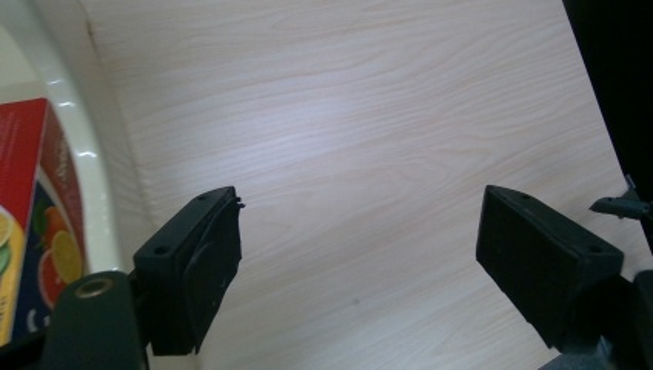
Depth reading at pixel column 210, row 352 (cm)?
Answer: 27.4 centimetres.
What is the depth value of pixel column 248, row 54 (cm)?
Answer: 30.8 centimetres.
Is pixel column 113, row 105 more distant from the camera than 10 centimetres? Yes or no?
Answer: Yes.
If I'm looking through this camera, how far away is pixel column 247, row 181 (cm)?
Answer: 29.7 centimetres.
